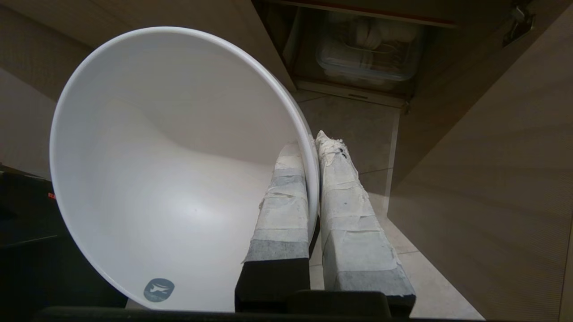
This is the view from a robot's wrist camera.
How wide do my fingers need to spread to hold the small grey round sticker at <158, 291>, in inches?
~0.5 in

